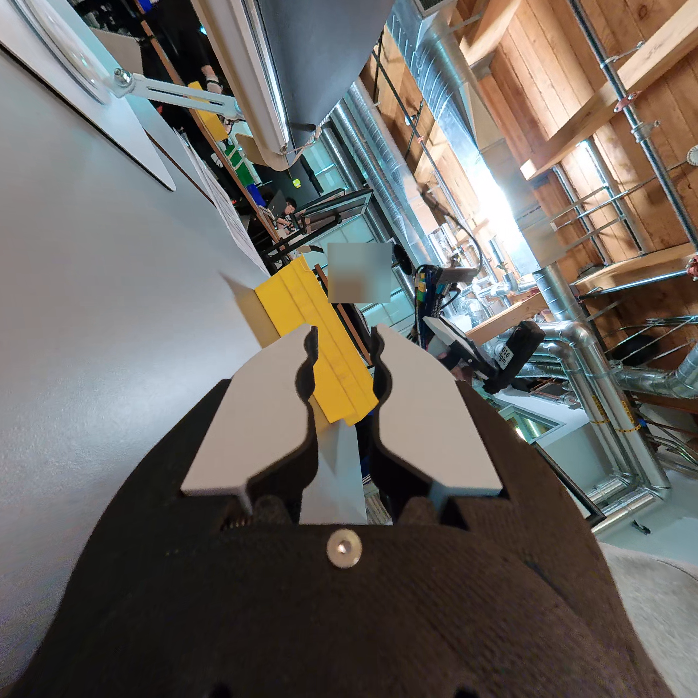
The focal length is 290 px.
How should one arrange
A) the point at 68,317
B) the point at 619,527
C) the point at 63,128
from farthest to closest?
1. the point at 619,527
2. the point at 63,128
3. the point at 68,317

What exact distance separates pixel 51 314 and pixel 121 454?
61 mm

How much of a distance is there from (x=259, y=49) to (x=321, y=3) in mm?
96

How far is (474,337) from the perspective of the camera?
3106mm

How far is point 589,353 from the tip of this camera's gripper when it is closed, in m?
2.966

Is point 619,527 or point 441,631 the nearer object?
point 441,631

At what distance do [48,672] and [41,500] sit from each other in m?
0.057

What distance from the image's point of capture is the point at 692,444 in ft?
8.747

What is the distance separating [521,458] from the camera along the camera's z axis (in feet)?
0.227

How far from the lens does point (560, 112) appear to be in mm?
2608

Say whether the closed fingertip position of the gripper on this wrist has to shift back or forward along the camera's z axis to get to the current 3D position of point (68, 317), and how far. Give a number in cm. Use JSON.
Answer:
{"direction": "back", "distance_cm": 2.6}

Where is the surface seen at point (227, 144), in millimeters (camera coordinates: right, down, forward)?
(-1070, -1791, 2569)

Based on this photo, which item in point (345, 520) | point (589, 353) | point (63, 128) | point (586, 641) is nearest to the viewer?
point (586, 641)

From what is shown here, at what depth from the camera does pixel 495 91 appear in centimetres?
305.5

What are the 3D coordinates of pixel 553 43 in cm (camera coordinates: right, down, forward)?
(166.8, -249.0, 238.9)

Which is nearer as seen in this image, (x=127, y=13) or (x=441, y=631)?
(x=441, y=631)

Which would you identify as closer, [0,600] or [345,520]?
[0,600]

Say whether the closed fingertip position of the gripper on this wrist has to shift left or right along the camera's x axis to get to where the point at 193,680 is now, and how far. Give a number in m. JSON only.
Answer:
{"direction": "left", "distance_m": 0.018}

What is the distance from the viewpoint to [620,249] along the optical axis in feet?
8.930

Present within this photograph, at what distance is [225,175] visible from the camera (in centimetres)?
247.4

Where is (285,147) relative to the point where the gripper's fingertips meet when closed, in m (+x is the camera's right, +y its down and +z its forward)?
(-0.073, -0.229, 0.202)

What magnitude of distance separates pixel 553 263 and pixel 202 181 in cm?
295.5

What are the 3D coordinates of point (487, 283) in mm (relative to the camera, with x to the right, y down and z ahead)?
(2057, -981, 4355)

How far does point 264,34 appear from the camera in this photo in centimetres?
24.5

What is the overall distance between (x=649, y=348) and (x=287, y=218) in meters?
4.410

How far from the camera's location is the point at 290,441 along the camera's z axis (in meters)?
0.073

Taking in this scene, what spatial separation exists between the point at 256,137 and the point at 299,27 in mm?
102
